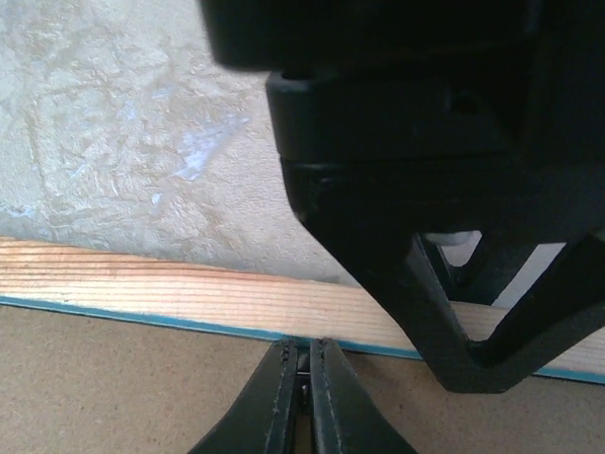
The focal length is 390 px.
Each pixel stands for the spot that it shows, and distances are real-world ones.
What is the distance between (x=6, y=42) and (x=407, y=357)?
0.186 m

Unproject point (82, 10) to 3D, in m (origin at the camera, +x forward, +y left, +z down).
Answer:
(0.161, 0.092, -0.091)

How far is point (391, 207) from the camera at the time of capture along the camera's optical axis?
0.153ft

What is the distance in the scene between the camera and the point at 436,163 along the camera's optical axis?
1.67 inches

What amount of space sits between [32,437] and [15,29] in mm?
151

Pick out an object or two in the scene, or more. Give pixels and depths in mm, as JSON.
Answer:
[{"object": "brown backing board", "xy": [105, 389], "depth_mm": 101}]

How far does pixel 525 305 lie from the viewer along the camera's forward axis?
7.6cm

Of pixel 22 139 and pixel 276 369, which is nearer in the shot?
pixel 276 369

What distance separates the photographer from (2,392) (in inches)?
3.87

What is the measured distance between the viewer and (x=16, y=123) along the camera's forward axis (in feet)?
0.442

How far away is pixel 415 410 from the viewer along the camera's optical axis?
0.348 ft

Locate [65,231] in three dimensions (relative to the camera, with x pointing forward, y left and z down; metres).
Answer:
(0.119, 0.074, 0.001)

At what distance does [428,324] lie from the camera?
72mm

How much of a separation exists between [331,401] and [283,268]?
0.059 meters

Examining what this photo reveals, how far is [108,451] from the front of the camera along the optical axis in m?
0.096

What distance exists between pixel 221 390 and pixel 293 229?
5.3 cm

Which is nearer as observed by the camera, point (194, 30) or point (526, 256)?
point (526, 256)

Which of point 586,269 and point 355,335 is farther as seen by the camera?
point 355,335
